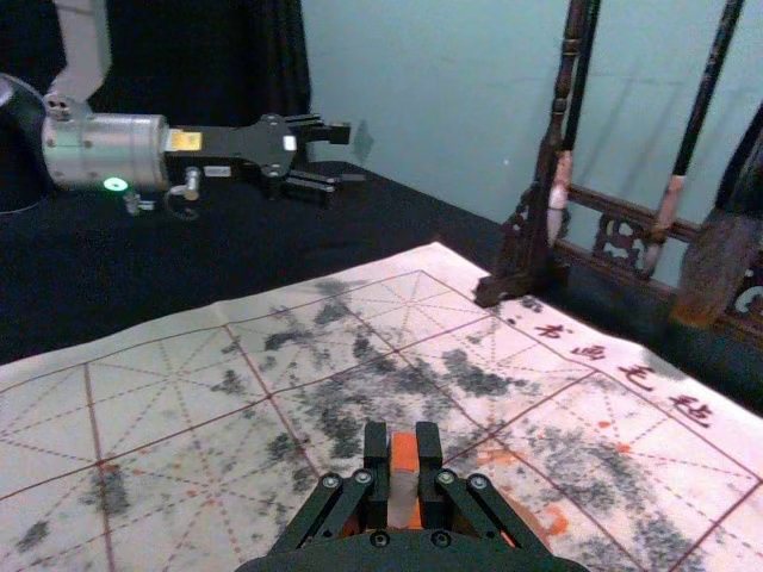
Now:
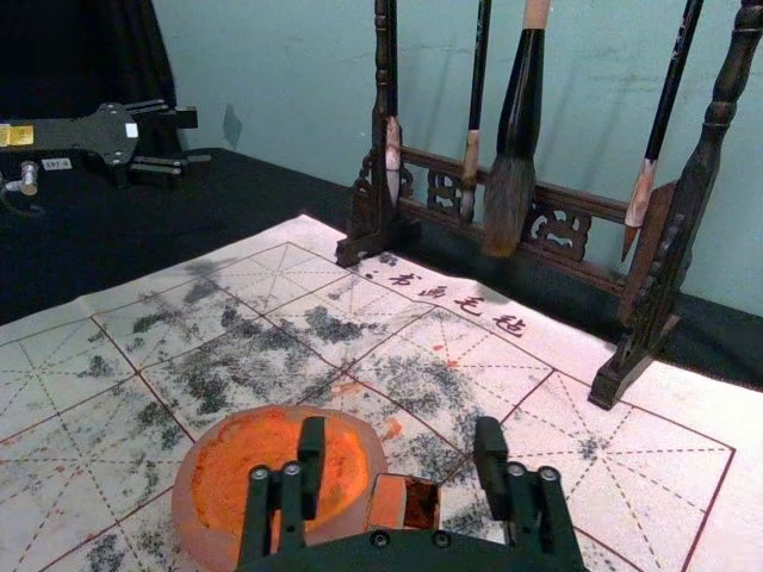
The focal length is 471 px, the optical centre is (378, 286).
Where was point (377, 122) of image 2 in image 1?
[545, 154]
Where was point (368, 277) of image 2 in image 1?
[511, 322]
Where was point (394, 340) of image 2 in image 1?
[549, 405]
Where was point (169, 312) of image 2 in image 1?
[300, 332]
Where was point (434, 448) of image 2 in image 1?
[612, 561]
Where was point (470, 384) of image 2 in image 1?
[649, 480]
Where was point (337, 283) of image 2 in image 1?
[476, 324]
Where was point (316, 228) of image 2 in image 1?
[449, 258]
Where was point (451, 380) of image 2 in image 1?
[625, 471]
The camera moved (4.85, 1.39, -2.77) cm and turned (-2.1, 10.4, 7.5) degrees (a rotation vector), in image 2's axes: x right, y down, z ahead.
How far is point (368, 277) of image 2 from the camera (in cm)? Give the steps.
Same point in image 1: (511, 322)
Lens distortion: small
With the camera's turn undone = (511, 322) rotated by (2.1, -10.4, -7.5) degrees = (425, 292)
Parallax in x = 425 - 368 = 57 px
Pixels from centre = 425 - 378 = 47 px
Depth = (focal length × move right - pixels from centre × move ahead) / parallax = (471 × 4.85 - 47 × (-2.77)) / 57 = (2284.35 - (-130.19)) / 57 = 2414.54 / 57 = 42.4 cm
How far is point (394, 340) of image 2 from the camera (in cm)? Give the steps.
Same point in image 1: (549, 405)
Lens distortion: small
With the camera's turn undone = (549, 405) rotated by (2.1, -10.4, -7.5) degrees = (469, 365)
Parallax in x = 469 - 394 = 75 px
Pixels from centre = 469 - 378 = 91 px
Depth = (focal length × move right - pixels from centre × move ahead) / parallax = (471 × 4.85 - 91 × (-2.77)) / 75 = (2284.35 - (-252.07)) / 75 = 2536.42 / 75 = 33.8 cm
